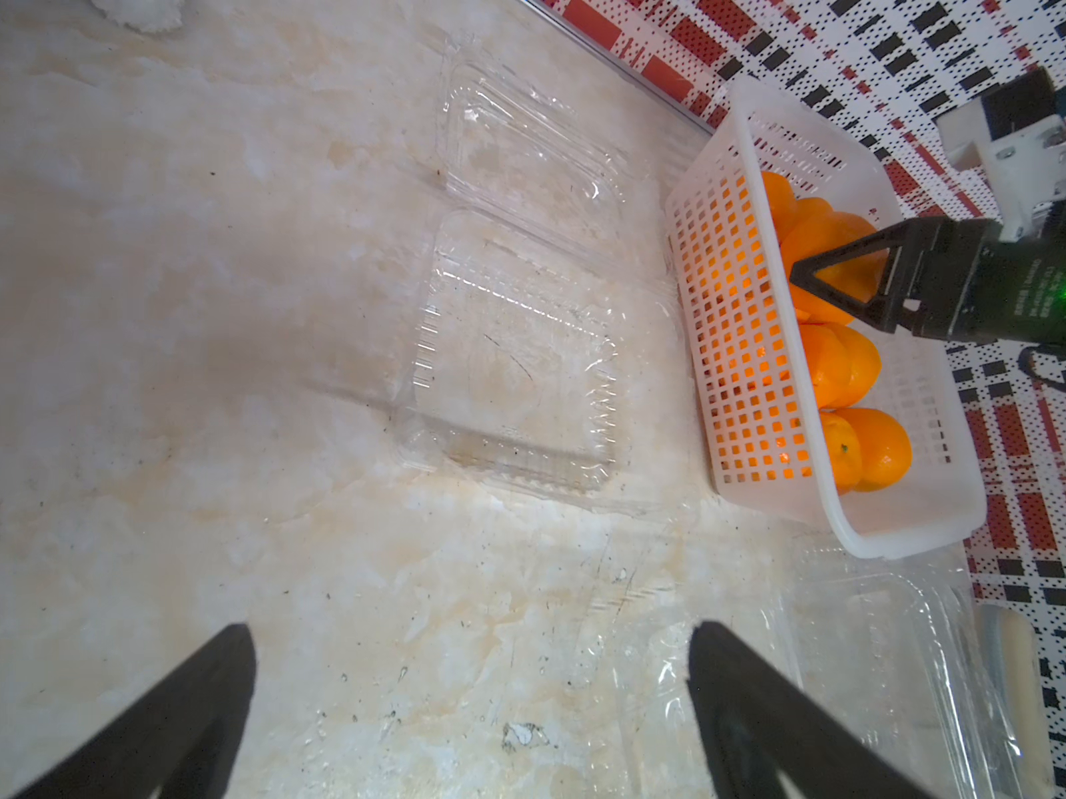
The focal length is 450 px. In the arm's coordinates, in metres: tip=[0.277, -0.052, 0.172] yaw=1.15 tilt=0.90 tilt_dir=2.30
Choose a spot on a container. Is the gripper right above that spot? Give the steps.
Container: at (545, 397)
Where the gripper would land: (328, 596)
Offset right in the image ≈ 0.139 m
Offset up in the image ≈ 0.119 m
Image right, in the arm's axes = (cos(yaw), sin(yaw)) = (cos(1.15), sin(1.15)) = (0.408, 0.913)
Image up, in the arm's axes = (-sin(yaw), cos(yaw)) = (-0.913, 0.408)
Move = offset right × image right + offset up × image up = 0.139 × (0.408, 0.913) + 0.119 × (-0.913, 0.408) = (-0.052, 0.175) m
New position = tip + move = (0.277, -0.052) + (-0.052, 0.175) = (0.225, 0.123) m
Length of the move = √((-0.052)² + 0.175²) = 0.183 m
Lined up (within 0.02 m)? 0.183 ≥ 0.02, so no
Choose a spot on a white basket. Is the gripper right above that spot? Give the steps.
White basket: at (772, 470)
Where the gripper would land: (328, 596)
Offset right in the image ≈ 0.289 m
Offset up in the image ≈ 0.072 m
Image right, in the arm's axes = (cos(yaw), sin(yaw)) = (cos(1.15), sin(1.15)) = (0.408, 0.913)
Image up, in the arm's axes = (-sin(yaw), cos(yaw)) = (-0.913, 0.408)
Move = offset right × image right + offset up × image up = 0.289 × (0.408, 0.913) + 0.072 × (-0.913, 0.408) = (0.052, 0.293) m
New position = tip + move = (0.277, -0.052) + (0.052, 0.293) = (0.329, 0.241) m
Length of the move = √(0.052² + 0.293²) = 0.298 m
Lined up (within 0.02 m)? 0.298 ≥ 0.02, so no
